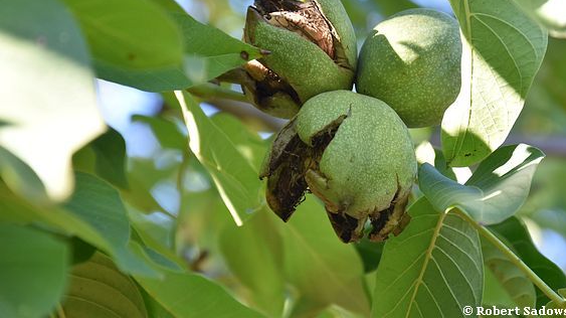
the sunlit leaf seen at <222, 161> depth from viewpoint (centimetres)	53.7
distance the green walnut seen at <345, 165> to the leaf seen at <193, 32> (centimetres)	7.8
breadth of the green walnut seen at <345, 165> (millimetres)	46
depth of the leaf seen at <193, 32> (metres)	0.504
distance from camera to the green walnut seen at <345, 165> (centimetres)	47.7
